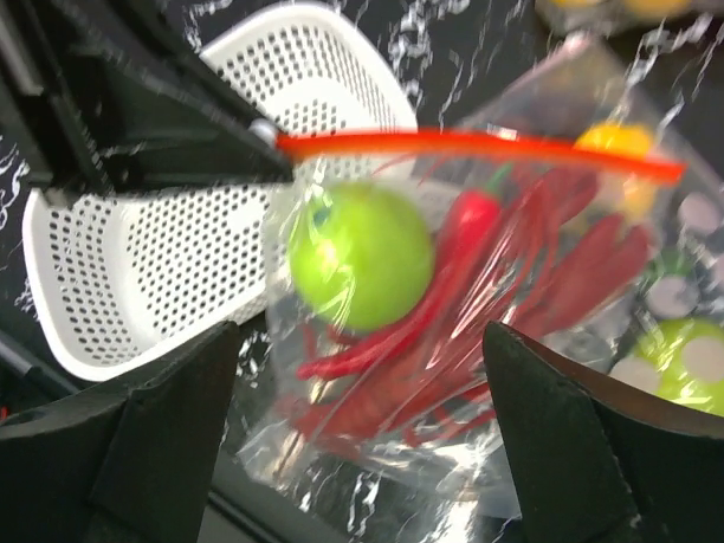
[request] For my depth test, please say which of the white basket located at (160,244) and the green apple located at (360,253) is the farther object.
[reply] The white basket
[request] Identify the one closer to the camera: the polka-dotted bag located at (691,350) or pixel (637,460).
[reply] Pixel (637,460)
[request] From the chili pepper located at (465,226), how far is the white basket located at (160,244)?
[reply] 0.357 metres
